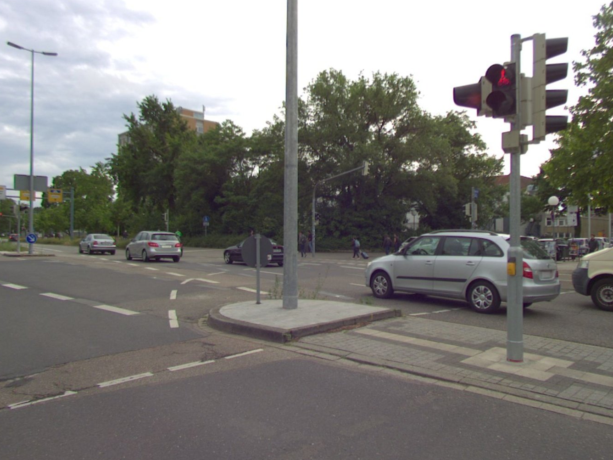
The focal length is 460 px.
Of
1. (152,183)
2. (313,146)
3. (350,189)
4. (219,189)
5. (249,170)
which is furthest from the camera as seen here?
(152,183)

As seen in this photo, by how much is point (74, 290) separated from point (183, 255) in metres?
10.9

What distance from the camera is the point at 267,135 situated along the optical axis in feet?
134

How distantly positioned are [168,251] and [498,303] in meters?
17.5

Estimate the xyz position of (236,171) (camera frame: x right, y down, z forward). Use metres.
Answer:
(-7.48, -6.14, 49.27)

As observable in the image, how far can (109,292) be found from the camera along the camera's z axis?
459 inches

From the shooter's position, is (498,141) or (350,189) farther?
(350,189)

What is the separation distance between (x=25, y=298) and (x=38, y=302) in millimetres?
1035

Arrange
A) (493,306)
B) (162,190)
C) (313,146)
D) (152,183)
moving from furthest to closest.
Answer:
(162,190) > (152,183) > (313,146) > (493,306)

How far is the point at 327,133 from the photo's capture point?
1411 inches

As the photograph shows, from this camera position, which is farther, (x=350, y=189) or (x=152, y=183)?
(x=152, y=183)

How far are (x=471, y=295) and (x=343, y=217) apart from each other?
31.0 metres

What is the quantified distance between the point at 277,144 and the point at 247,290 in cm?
3667

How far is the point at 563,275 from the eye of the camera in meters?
7.45

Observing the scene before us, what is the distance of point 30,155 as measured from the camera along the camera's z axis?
28153 mm

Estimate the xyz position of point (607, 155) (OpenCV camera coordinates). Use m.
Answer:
(12.68, -3.03, 18.92)

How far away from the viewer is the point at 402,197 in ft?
145

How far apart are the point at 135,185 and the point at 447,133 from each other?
4210 cm

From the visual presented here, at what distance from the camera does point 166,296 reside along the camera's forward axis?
1074cm

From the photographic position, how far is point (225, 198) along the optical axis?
42183 mm

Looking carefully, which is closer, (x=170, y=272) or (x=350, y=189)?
(x=170, y=272)

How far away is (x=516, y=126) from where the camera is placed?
4.96 metres

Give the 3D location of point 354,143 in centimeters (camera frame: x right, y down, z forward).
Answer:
(408, -711, 3833)
